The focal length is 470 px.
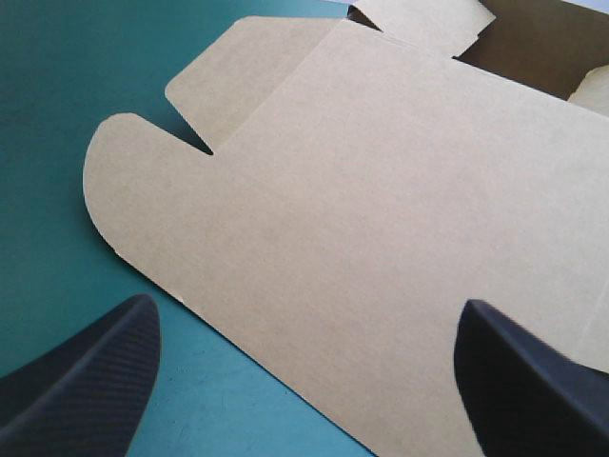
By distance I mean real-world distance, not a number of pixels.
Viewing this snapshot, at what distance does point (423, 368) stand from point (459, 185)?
127 millimetres

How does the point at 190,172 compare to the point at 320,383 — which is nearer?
the point at 320,383

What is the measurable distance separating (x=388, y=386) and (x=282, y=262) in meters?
0.10

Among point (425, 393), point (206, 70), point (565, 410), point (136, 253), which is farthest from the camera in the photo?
point (206, 70)

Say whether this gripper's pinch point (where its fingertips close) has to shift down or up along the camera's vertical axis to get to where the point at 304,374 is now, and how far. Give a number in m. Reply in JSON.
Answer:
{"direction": "down", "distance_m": 0.065}

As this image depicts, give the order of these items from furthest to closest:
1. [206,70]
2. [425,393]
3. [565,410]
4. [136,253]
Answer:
[206,70], [136,253], [425,393], [565,410]

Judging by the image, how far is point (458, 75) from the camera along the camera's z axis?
1.230 feet

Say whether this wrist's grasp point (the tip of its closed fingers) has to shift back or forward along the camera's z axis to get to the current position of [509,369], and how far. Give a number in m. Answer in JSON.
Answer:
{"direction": "back", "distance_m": 0.027}

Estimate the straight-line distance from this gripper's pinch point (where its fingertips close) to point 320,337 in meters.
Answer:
0.17

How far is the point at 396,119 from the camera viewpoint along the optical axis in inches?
14.16

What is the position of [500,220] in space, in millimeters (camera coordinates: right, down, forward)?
(129, 9, 308)

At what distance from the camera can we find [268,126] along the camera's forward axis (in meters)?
0.37

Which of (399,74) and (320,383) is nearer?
(320,383)

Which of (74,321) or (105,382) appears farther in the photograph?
(74,321)

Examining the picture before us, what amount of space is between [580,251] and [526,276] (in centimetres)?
3.8

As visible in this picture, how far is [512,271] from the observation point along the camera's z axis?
290mm

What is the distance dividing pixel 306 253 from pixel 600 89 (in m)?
0.35

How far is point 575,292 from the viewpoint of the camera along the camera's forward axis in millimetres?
279

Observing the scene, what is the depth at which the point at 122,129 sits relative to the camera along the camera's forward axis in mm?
376

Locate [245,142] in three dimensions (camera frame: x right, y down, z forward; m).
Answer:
(-0.044, -0.049, 0.363)

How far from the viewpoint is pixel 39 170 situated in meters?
0.38

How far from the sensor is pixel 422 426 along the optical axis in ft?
0.83

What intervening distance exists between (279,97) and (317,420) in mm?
243

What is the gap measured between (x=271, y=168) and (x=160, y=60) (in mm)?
253

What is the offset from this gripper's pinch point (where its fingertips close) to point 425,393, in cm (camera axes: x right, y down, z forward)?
(6.6, 7.1, 13.8)

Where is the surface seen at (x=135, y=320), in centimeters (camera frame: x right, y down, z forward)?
(-3.7, 2.5, 10.5)

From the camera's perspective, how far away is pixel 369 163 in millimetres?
342
